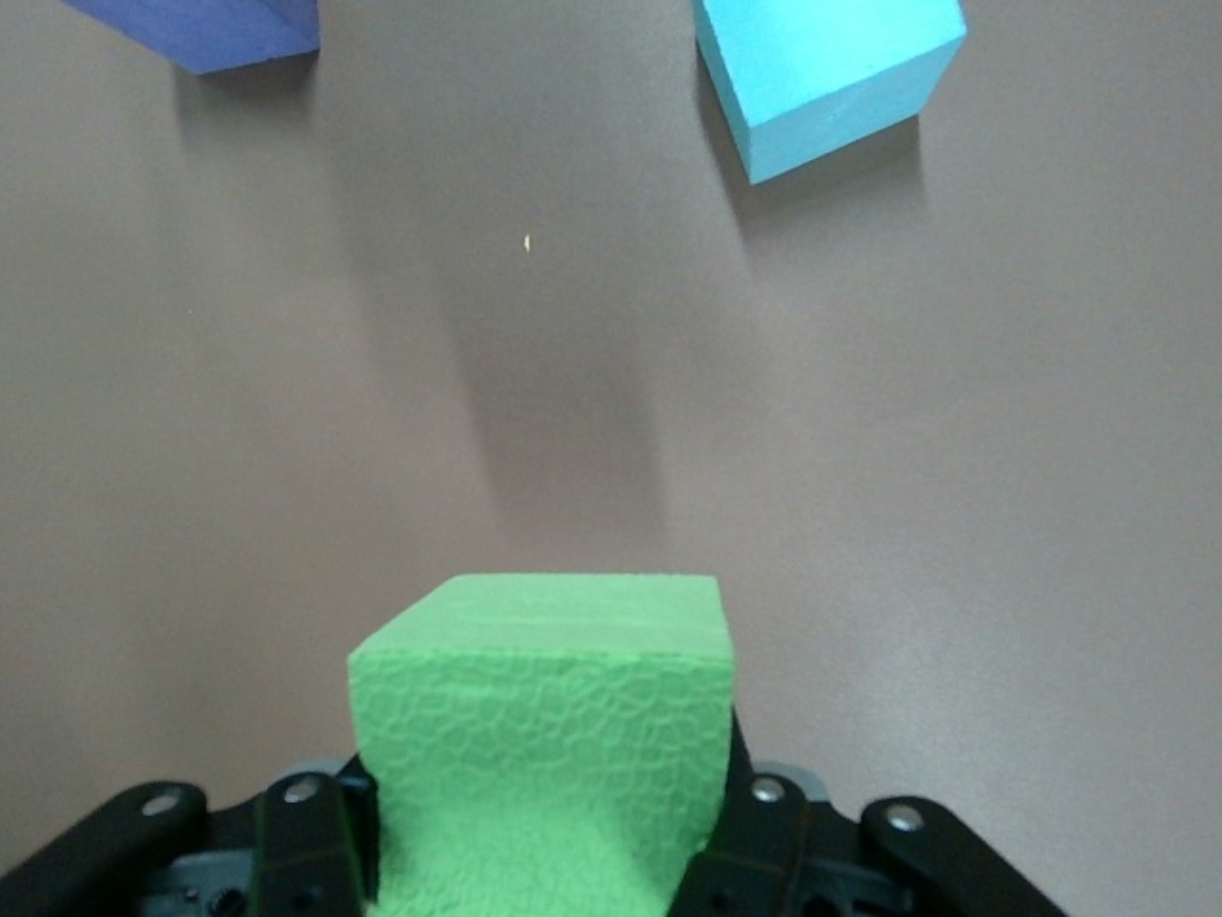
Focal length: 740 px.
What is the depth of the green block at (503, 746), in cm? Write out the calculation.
Real span ≈ 5.9 cm
Opposite edges: (358, 746), (728, 746)
Span in pixels = 728 − 358 = 370 px
Depth = focal length × real span ÷ span in pixels = 740 × 5.9 ÷ 370 = 11.8 cm
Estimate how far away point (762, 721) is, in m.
0.282
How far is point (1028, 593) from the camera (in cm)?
26.0
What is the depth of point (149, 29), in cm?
26.8
